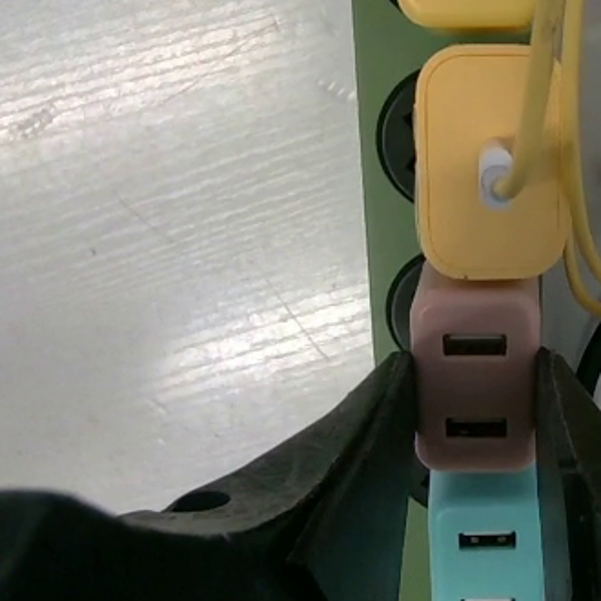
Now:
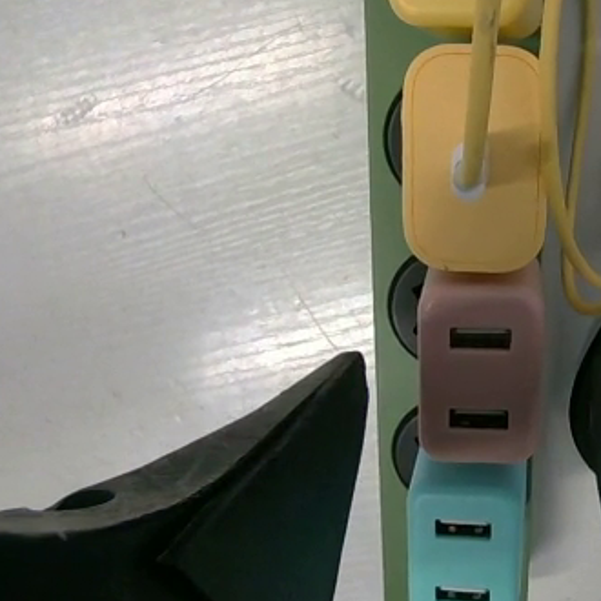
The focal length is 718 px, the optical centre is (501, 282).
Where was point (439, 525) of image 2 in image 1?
[462, 537]
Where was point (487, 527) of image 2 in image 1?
[511, 536]
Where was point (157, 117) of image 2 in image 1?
[125, 126]
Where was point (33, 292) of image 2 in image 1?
out of view
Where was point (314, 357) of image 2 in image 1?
[304, 368]
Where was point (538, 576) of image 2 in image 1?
hidden
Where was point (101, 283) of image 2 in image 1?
[71, 304]
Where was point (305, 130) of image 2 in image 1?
[285, 134]
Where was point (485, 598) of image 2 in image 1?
out of view
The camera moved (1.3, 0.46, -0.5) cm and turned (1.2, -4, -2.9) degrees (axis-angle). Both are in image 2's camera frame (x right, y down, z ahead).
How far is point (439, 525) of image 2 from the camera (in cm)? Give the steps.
Same point in image 1: (462, 537)
Lens distortion: small
Corrected for the turn = (462, 537) rotated by (-1.2, 4, 2.9) degrees = (499, 552)
Shift in x = 499 - 439 = 60 px
Pixels from centre = 499 - 501 = -2 px
Depth = (focal length · move right - pixels from centre · move ahead) / shift = (718 · 1.3 - (-2) · (-0.5)) / 60 = (933.4 - 1) / 60 = 932.4 / 60 = 15.5 cm
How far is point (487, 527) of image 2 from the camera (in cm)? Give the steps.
Same point in image 1: (511, 536)
Lens distortion: small
Corrected for the turn = (511, 536) rotated by (-1.2, 4, 2.9) degrees = (548, 555)
Shift in x = 548 - 487 = 61 px
Pixels from centre = 548 - 501 = 47 px
Depth = (focal length · move right - pixels from centre · move ahead) / shift = (718 · 1.3 - 47 · (-0.5)) / 61 = (933.4 - (-23.5)) / 61 = 956.9 / 61 = 15.7 cm
